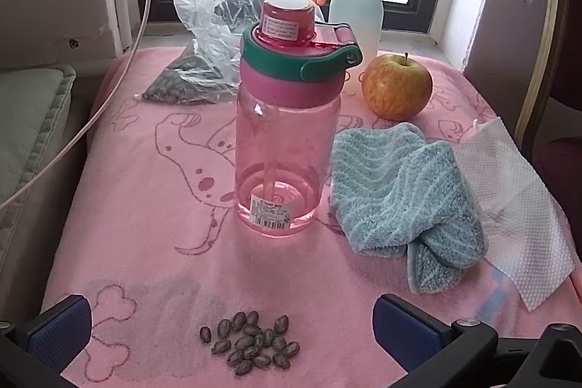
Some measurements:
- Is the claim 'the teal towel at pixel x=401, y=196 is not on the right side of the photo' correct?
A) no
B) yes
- A
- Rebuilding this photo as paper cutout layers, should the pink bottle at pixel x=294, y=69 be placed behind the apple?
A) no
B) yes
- A
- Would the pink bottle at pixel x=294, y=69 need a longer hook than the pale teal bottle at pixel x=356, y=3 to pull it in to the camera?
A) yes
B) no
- B
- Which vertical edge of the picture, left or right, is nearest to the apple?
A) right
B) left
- A
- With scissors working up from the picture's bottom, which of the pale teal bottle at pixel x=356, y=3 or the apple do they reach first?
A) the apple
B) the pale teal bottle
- A
